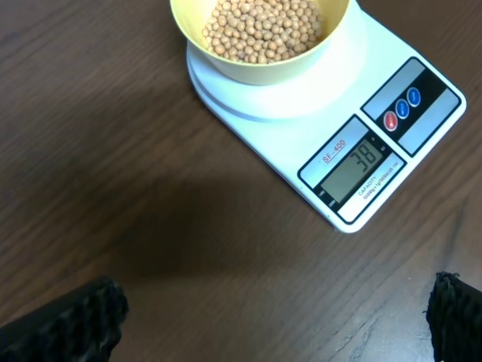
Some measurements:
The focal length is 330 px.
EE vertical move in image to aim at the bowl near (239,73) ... up
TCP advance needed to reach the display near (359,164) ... 0.16 m
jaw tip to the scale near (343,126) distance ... 0.18 m
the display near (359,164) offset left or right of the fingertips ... right 0.06 m
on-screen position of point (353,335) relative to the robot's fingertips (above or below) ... below
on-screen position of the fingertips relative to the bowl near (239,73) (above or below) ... below
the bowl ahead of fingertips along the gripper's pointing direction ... 0.15 m
